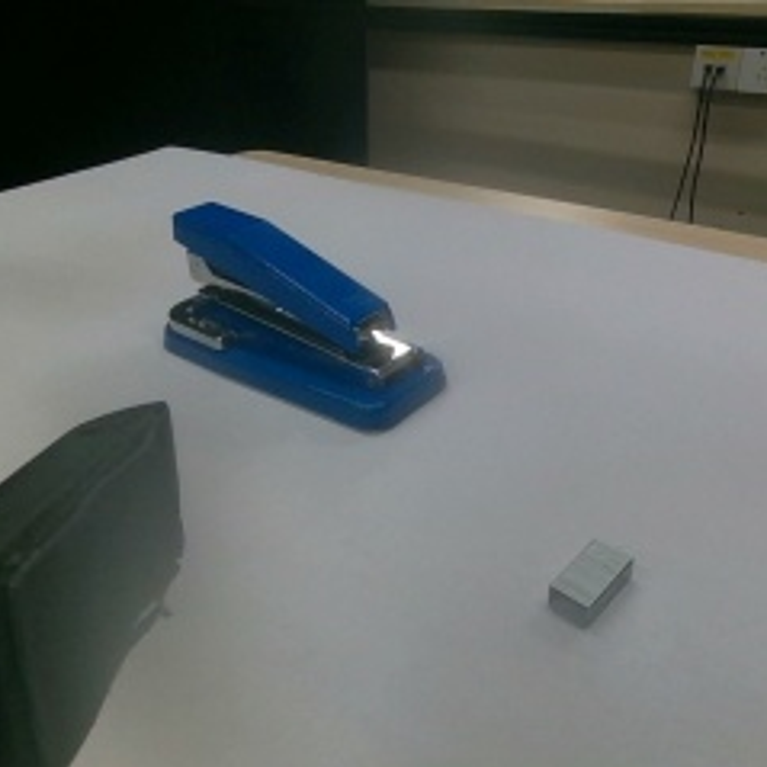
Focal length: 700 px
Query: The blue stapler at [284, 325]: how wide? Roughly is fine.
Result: 6 centimetres.
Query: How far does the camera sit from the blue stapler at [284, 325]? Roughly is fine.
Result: 29 centimetres.
